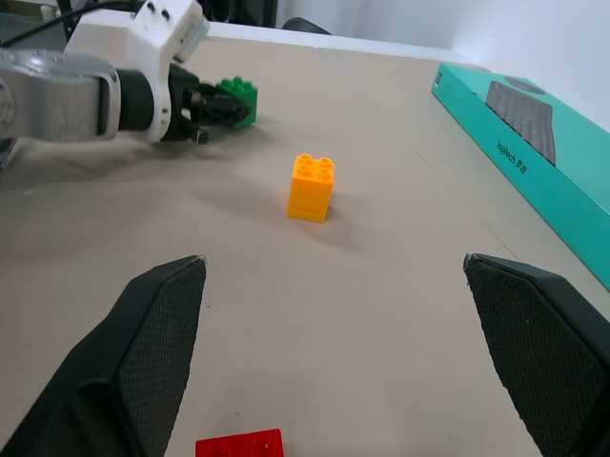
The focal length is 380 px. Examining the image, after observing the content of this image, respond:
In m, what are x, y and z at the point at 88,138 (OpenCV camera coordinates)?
(-0.153, -0.065, 0.269)

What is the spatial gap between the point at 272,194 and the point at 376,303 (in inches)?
4.95

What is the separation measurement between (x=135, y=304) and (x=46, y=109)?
0.776ft

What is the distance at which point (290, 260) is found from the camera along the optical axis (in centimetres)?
25.8

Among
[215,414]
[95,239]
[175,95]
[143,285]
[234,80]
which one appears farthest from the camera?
[234,80]

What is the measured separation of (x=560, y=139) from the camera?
0.41 m

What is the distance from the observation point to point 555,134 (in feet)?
1.36

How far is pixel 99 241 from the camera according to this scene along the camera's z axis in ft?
0.79

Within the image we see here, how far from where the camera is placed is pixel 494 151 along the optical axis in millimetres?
428

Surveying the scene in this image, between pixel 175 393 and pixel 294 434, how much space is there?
4.50 inches

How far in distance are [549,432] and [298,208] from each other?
0.23m

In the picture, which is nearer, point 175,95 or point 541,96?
point 175,95

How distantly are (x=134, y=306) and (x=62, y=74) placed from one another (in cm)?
24.1

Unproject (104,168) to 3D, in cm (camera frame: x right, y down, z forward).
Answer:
(-15.5, -4.7, 29.7)

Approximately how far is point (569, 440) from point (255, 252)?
20.9 cm

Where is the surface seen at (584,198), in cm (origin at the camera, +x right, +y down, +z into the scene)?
(24.2, -2.5, 31.8)

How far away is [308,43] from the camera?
0.68 meters

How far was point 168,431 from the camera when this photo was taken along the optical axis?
7.3 cm

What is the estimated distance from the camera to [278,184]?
0.32 metres

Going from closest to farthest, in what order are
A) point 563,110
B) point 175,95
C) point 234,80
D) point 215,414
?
point 215,414, point 175,95, point 234,80, point 563,110

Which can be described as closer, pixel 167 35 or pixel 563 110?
pixel 167 35

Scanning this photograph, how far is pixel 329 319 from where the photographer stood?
8.85 inches

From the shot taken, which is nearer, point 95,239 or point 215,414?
point 215,414
